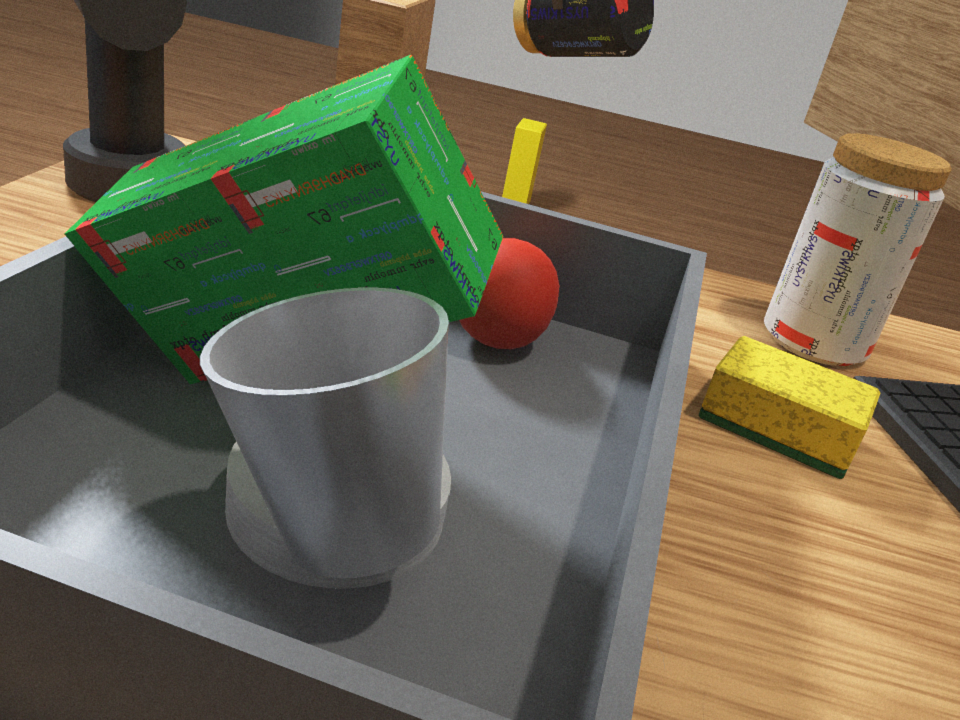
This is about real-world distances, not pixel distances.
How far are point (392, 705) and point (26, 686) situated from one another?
12.5 centimetres

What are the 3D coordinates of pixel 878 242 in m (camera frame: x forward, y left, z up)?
(0.567, -0.261, 0.077)

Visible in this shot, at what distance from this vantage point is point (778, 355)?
1.746ft

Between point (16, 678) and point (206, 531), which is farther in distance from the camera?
point (206, 531)

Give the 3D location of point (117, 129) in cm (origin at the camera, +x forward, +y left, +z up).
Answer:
(62.2, 26.0, 16.5)

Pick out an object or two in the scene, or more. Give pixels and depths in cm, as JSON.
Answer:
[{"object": "cup", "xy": [344, 439], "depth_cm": 27.4}, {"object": "jar", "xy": [855, 248], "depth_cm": 57.3}]

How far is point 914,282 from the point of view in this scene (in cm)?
331.9

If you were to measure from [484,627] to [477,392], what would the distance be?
0.175 metres

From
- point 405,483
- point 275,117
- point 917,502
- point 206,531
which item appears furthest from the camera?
point 917,502

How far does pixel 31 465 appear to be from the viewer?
0.380 m

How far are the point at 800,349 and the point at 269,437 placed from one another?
45.1cm

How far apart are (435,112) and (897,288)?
37.5cm

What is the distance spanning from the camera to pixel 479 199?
16.01 inches

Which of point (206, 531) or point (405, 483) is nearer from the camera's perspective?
point (405, 483)

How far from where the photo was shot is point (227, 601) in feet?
1.098

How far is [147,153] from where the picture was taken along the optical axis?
2.099ft

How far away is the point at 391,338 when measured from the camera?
1.105 feet

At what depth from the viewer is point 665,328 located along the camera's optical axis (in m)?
0.575
